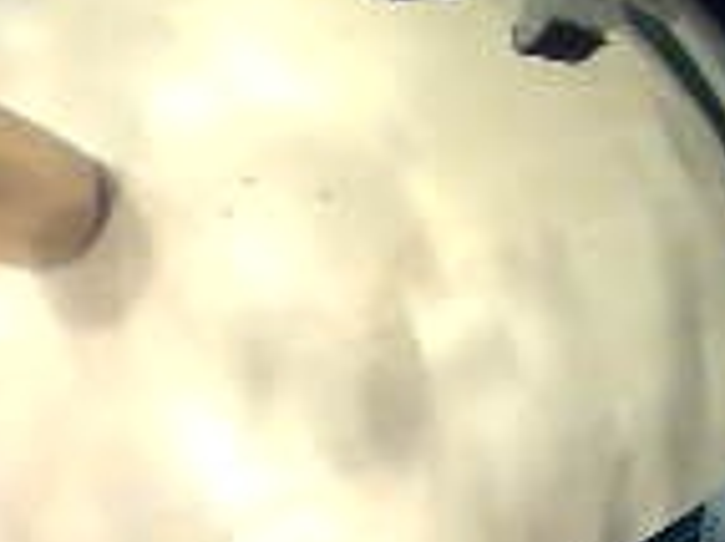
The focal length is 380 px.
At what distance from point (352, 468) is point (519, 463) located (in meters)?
0.123

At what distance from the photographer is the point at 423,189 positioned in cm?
28.1

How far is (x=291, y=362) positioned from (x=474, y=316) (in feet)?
0.410

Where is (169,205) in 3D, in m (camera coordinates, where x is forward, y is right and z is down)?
(0.261, -0.128, -0.054)

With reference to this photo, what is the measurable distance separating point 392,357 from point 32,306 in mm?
283

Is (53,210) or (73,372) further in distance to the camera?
(73,372)

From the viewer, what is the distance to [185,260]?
0.257 meters

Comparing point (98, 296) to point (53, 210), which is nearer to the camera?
point (53, 210)

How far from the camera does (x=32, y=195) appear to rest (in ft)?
0.583

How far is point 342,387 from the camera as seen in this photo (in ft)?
0.839

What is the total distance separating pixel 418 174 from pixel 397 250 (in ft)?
0.179

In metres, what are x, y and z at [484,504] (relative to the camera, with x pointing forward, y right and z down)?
(0.256, 0.101, 0.151)

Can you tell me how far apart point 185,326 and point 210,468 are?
0.108m

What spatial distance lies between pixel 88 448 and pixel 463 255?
317 mm

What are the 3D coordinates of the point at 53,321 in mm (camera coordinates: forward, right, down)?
(239, -236, 21)

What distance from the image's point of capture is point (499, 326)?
10.79 inches

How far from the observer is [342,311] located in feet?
0.863

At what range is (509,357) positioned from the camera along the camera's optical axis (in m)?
0.272

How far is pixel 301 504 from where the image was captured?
0.790 ft

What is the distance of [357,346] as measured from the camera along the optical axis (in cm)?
26.1
